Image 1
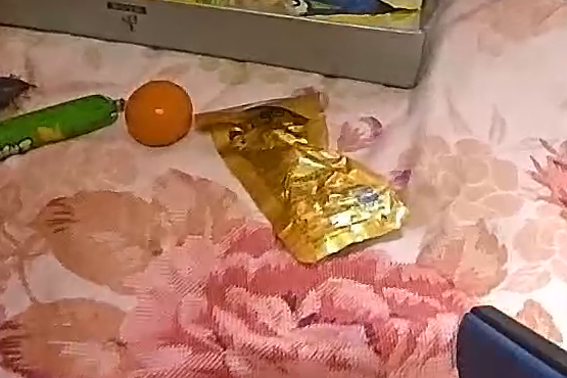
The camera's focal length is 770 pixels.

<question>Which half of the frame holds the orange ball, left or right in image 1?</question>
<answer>Left</answer>
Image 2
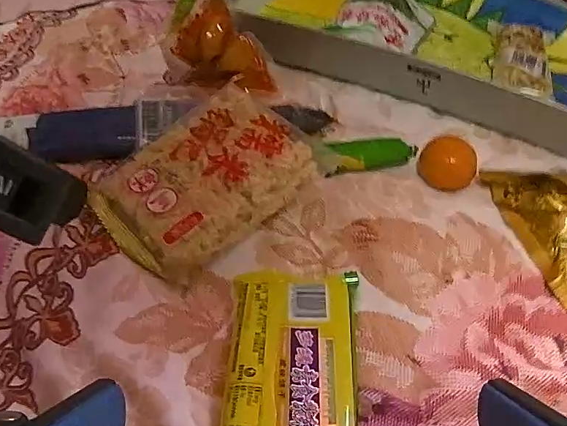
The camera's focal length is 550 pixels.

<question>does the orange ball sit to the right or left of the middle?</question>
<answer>Right</answer>
